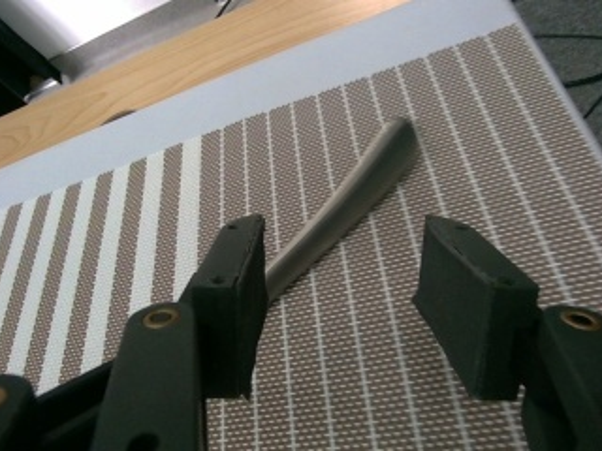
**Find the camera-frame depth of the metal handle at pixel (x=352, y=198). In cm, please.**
It's roughly 15.4 centimetres from the lens.

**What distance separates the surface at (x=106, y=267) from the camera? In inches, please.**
About 7.7 inches.

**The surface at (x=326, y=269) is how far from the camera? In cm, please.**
Around 15.2 centimetres.

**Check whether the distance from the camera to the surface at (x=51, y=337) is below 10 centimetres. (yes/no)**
No

